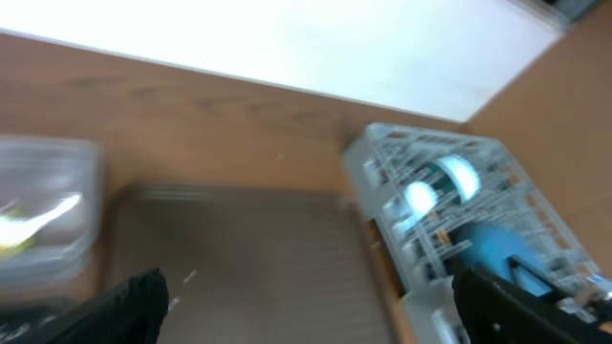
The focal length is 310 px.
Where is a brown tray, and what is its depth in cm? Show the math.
Pixel: (281, 288)
Endpoints: (108, 264), (370, 264)
Span in the image = 370 - 108 = 262 px
Real span ≈ 39.1 cm
Distance from the camera = focal length * real span / span in the image = 310 * 39.1 / 262 = 46.3 cm
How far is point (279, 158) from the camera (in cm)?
60.3
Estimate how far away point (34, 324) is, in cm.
31.1
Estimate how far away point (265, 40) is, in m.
0.634
